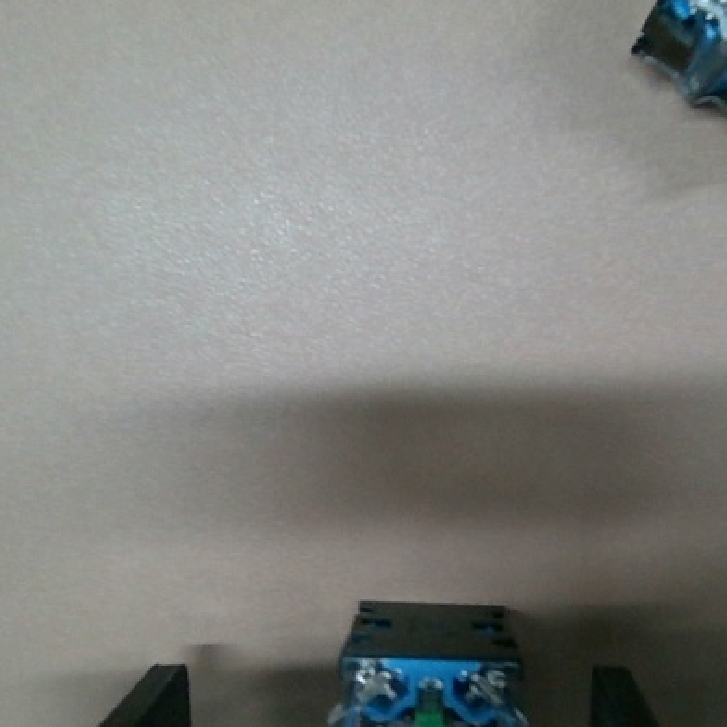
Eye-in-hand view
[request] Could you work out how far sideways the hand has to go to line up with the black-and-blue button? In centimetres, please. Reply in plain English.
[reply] Close to 0.9 centimeters right.
